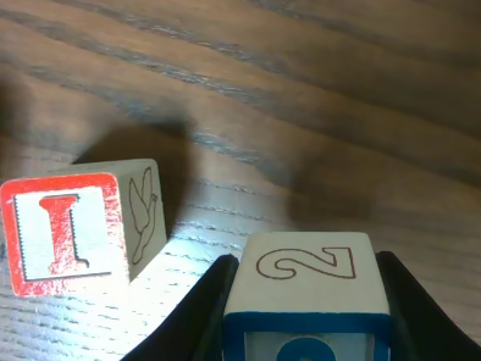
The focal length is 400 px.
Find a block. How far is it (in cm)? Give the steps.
Pixel: (307, 311)
Edges: (230, 296), (385, 296)
Apparent size = 385 - 230 = 155 px
Physical size ~ 2.9 cm
Depth = focal length * physical size / apparent size = 400 * 2.9 / 155 = 7.5 cm
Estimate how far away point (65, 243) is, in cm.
9.8
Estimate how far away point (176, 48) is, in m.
0.125
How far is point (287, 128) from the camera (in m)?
0.127
